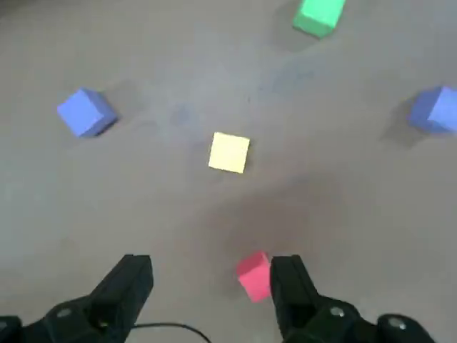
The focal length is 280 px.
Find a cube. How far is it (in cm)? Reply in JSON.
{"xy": [86, 112], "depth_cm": 46.7}
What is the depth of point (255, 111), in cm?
52.2
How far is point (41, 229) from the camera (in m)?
0.564
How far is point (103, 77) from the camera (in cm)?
51.5
